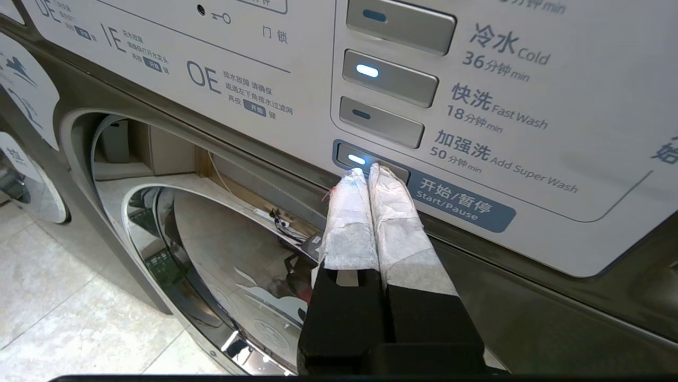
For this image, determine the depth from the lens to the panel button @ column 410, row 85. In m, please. 0.097
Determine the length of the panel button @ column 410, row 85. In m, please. 0.028
